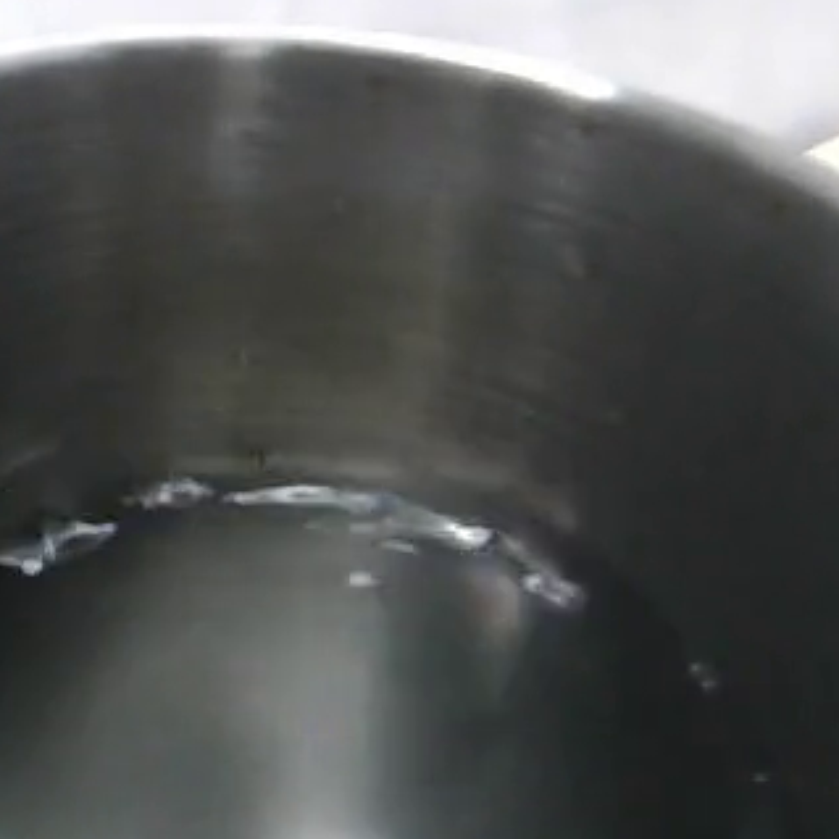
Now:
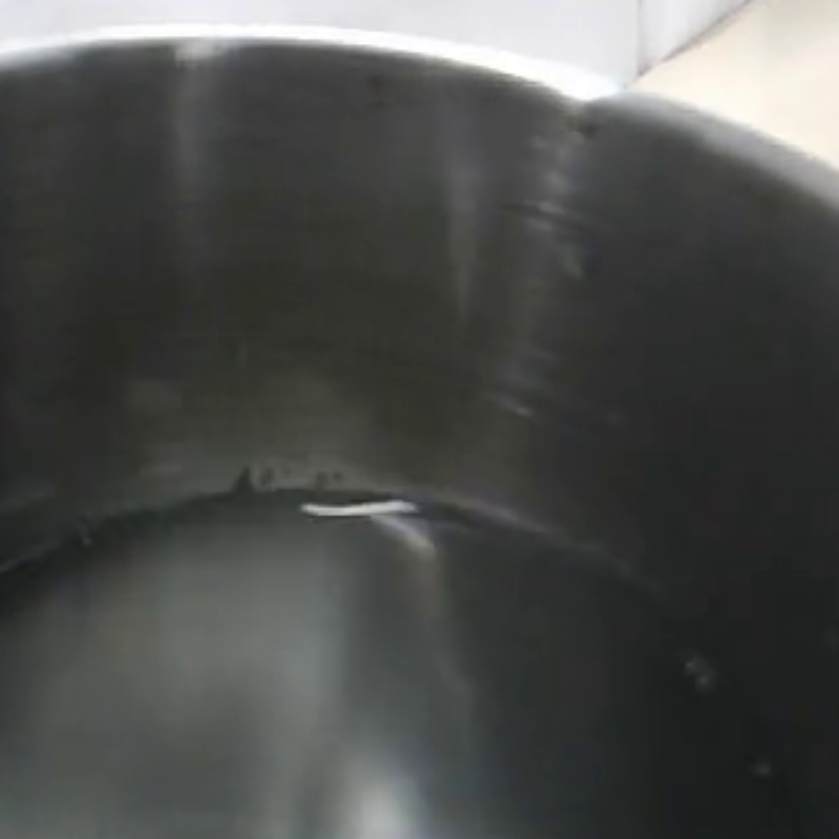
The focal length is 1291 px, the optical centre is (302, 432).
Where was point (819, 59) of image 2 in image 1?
out of view
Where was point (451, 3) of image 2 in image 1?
out of view
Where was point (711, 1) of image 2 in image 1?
out of view
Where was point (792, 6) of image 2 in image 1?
out of view
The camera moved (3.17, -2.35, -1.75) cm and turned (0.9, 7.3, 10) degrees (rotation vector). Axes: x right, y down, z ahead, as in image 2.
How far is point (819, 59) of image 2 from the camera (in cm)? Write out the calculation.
Match in image 1: out of view, so can't triangulate
Depth by eye ≈ 77.2 cm
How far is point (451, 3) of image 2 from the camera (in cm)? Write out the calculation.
Match in image 1: out of view, so can't triangulate
Depth by eye ≈ 61.4 cm
